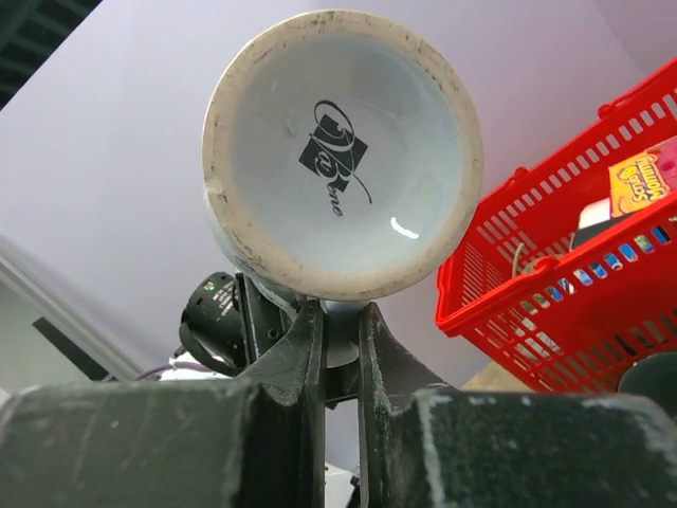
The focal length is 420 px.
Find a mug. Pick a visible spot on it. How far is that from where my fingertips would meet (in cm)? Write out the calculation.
Where the fingertips would meet: pixel (343, 310), depth ≈ 14.9 cm
Mug: pixel (342, 138), depth ≈ 9.7 cm
Forward = object depth - fingertip depth = 9.7 - 14.9 = -5.2 cm
Right of the fingertips ≈ 0.0 cm
Down from the fingertips ≈ -4.6 cm
Total distance = √(forward² + right² + down²) = √((-5.2)² + 0.0² + (-4.6)²) = 6.9 cm
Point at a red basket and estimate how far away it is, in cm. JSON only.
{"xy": [565, 325], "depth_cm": 46.5}
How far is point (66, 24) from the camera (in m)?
2.219
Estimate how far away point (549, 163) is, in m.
0.653
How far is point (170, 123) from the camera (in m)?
0.707
